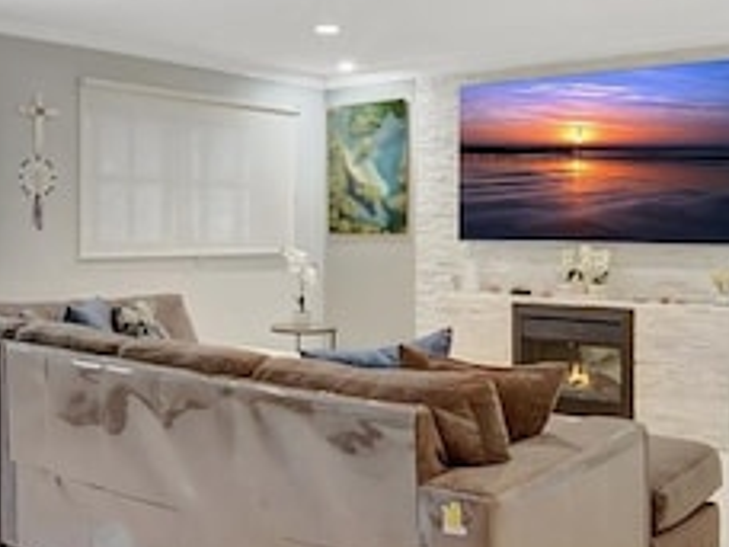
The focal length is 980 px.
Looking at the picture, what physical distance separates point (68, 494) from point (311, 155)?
4.98m

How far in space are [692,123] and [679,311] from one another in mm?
1228

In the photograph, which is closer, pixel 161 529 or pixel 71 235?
pixel 161 529

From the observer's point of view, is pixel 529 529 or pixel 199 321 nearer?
pixel 529 529

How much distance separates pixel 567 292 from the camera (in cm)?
670

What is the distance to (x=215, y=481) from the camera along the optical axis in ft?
9.61

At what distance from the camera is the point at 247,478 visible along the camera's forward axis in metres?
2.84

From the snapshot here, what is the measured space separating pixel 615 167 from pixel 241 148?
9.04 ft

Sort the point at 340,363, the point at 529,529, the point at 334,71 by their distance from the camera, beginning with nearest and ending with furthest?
the point at 529,529
the point at 340,363
the point at 334,71

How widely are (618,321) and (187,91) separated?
11.0 ft

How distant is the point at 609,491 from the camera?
2.91 meters

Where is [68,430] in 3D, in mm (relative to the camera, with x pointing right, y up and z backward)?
(-1059, -557, -3446)

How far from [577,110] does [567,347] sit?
1620 millimetres

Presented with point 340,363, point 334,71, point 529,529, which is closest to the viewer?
point 529,529

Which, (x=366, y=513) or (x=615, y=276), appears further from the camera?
(x=615, y=276)

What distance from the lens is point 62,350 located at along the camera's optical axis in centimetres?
353

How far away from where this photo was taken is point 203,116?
709cm

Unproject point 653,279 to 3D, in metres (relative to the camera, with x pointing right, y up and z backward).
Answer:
(1.88, -0.04, -6.47)

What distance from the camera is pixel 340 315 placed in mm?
8070

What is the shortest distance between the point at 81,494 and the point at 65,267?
3008mm

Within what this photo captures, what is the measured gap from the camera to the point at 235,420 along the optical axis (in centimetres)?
287

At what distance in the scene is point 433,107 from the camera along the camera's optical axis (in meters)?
7.53

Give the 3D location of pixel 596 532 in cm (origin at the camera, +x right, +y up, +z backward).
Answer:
(66, -74, -284)
